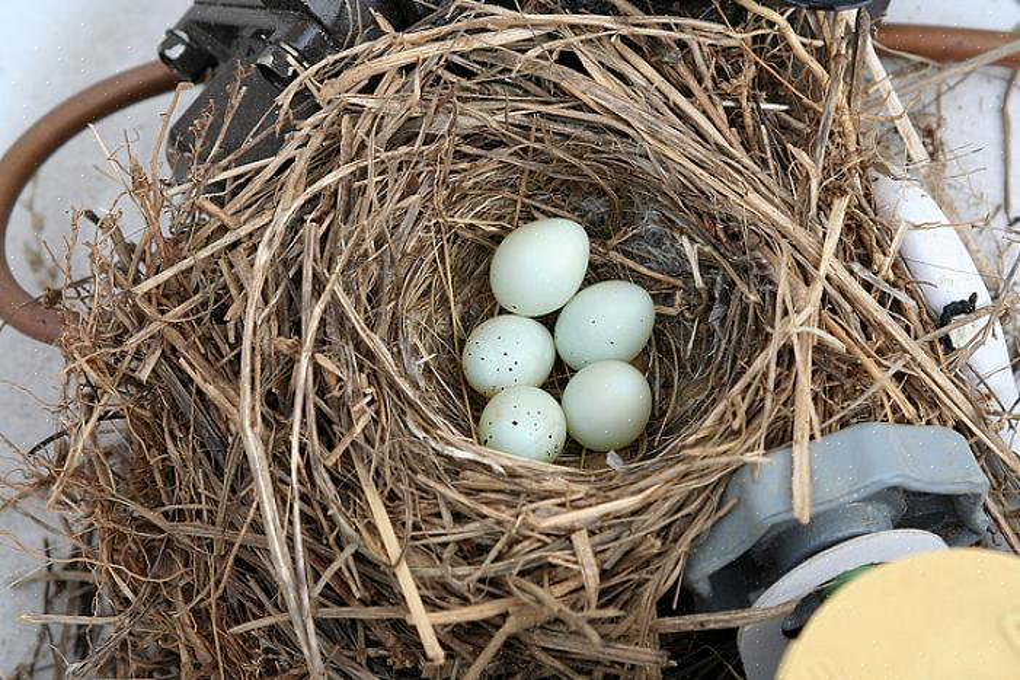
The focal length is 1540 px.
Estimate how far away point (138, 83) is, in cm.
35.0
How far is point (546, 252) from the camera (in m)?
0.30
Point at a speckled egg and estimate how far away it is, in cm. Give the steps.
Location: (604, 323)
Edge pixels: (556, 348), (652, 302)
Span in pixels = √((652 - 556)² + (348 - 302)²) = 106 px
True span ≈ 2.1 cm
Distance = focal length × true span / span in pixels = 1540 × 2.1 / 106 = 30.5 cm
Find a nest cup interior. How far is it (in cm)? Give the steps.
Location: (620, 251)
Edge pixels: (402, 216), (754, 344)
Span in pixels = √((754 - 402)² + (344 - 216)²) = 375 px
True span ≈ 7.4 cm
Distance = focal length × true span / span in pixels = 1540 × 7.4 / 375 = 30.4 cm
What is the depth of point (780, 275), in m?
0.27
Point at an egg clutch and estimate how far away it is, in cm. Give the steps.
Location: (575, 338)
Edge pixels: (546, 219), (558, 455)
Span in pixels = √((558 - 546)² + (455 - 219)²) = 236 px
True span ≈ 4.6 cm
Distance = focal length × true span / span in pixels = 1540 × 4.6 / 236 = 30.0 cm
